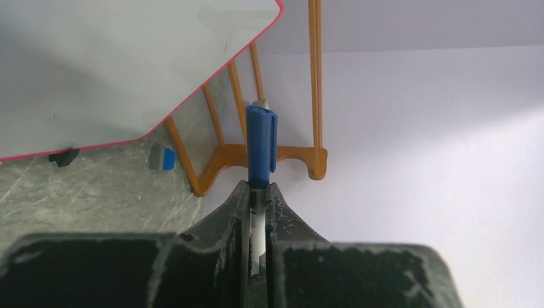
the surface at 75,166-to-surface at 435,146 depth gap ... 32.4 cm
the surface at 79,227-to-surface at 389,216 depth gap ... 29.7 cm
the surface at 165,217-to-surface at 428,54 depth gap ... 19.3 cm
sensor-to-surface at 63,217 distance ... 35.4 cm
range the surface at 428,54 to the surface at 435,146 ... 26.8 cm
distance between the surface at 79,227 and the surface at 165,217 ... 19.6 cm
